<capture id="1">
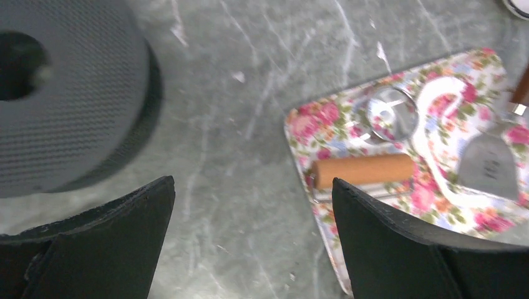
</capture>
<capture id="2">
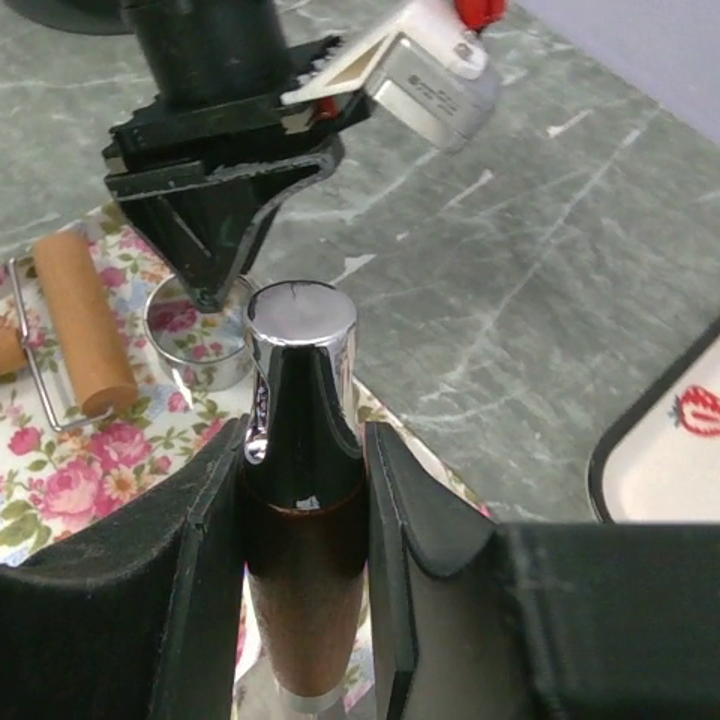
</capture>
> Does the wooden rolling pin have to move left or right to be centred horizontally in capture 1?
left
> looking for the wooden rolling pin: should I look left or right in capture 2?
left
